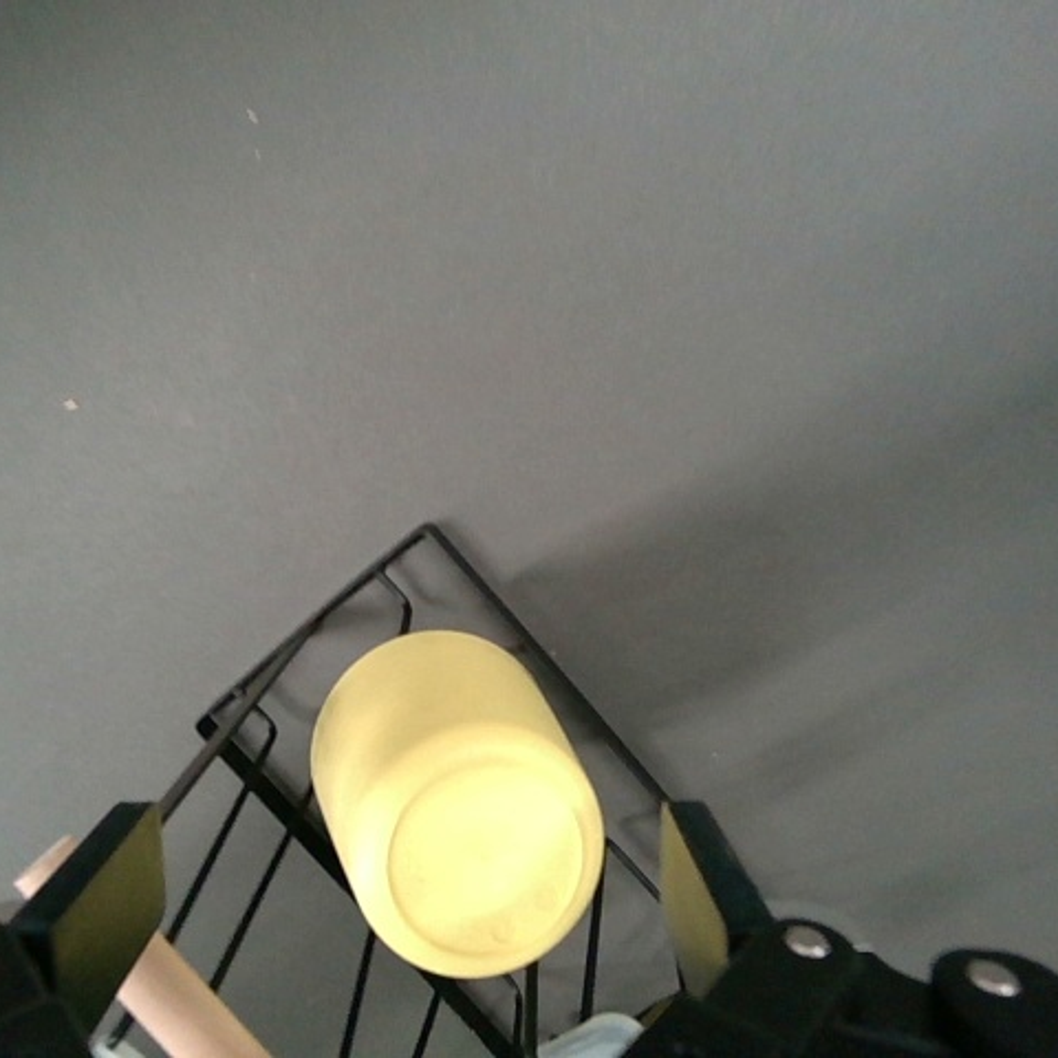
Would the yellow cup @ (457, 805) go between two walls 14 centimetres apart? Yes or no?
Yes
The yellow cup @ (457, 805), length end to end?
8.6 centimetres
